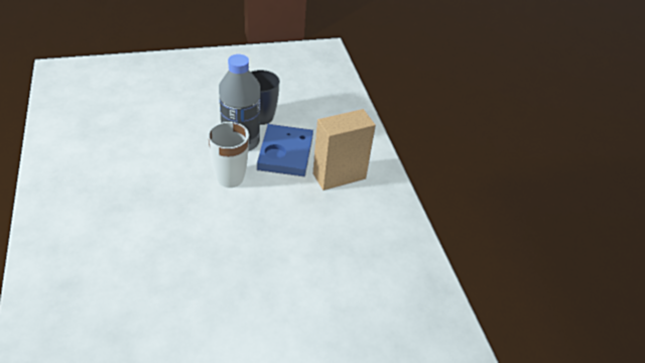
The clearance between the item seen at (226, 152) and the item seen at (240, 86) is 3.1 centimetres.
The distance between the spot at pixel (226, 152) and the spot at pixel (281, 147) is 13.3 centimetres.
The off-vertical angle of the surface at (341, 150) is 0 degrees.
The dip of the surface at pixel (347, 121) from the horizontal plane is 0 degrees.
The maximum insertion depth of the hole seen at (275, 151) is 1.0 centimetres.
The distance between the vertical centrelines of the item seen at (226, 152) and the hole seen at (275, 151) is 8.0 centimetres.
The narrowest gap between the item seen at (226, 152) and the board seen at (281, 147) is 1.9 centimetres.
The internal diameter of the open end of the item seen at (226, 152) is 5.3 centimetres.
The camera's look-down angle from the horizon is 45 degrees.
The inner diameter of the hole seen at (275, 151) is 3.4 centimetres.
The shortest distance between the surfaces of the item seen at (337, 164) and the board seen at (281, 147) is 1.0 centimetres.
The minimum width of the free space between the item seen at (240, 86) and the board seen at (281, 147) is 0.8 centimetres.
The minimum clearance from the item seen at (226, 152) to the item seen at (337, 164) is 9.7 centimetres.
